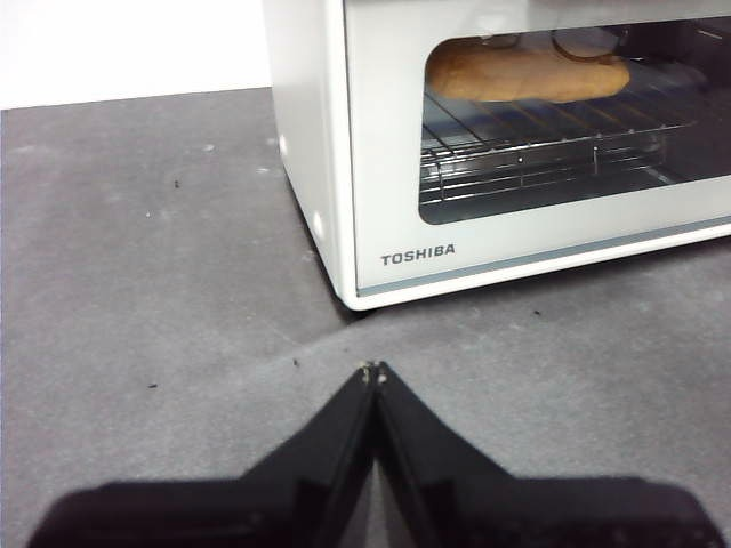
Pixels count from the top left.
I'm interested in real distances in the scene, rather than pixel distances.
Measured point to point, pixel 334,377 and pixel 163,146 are 367 millimetres apart.
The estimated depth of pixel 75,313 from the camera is 312 millimetres.
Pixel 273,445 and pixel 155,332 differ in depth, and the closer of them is pixel 273,445.
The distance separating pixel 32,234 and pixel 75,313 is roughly 118 millimetres.
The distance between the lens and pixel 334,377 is 269 millimetres.
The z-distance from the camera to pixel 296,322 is 304 millimetres.
